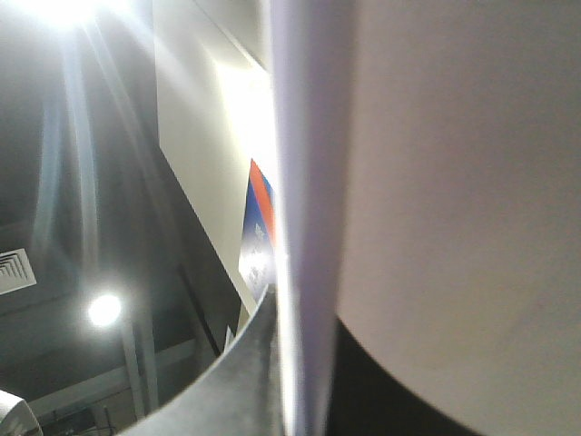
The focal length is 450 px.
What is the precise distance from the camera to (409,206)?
12.14 inches

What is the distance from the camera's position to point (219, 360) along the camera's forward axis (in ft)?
0.265

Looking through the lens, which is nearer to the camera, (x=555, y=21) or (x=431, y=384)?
(x=555, y=21)

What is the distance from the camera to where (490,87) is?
0.252 meters

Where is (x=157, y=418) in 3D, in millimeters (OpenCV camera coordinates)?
(-18, 29, 62)

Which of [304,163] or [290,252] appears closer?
[290,252]

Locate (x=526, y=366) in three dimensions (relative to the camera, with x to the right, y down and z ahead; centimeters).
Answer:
(15.2, 10.5, 29.5)

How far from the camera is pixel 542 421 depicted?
0.299 metres

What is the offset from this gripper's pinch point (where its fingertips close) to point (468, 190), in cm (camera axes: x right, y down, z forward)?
(10.8, -3.8, 15.5)

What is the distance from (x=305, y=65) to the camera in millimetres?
96

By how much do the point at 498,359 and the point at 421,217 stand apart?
0.356 feet

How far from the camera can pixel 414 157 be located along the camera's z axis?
0.971ft

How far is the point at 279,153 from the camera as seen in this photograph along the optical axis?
8.8cm

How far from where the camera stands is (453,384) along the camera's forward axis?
0.337m

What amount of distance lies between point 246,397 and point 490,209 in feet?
0.775

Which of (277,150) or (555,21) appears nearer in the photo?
(277,150)

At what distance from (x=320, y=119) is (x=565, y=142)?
0.135 meters

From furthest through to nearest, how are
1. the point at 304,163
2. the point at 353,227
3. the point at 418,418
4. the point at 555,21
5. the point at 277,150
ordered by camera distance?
the point at 353,227 > the point at 555,21 > the point at 304,163 > the point at 277,150 > the point at 418,418

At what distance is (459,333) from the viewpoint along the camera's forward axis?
1.038ft

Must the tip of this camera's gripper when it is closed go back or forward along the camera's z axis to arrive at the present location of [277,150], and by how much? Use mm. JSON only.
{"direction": "back", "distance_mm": 31}

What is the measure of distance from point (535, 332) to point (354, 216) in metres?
0.135

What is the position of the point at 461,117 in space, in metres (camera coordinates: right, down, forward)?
(0.101, -0.051, 0.268)

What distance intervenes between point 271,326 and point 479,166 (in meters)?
0.215

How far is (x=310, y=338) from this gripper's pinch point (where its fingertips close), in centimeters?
3.1

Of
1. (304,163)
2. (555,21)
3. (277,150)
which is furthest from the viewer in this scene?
(555,21)

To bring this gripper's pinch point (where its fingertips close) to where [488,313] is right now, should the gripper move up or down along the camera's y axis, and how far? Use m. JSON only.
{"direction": "down", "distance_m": 0.041}

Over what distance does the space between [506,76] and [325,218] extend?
0.138m
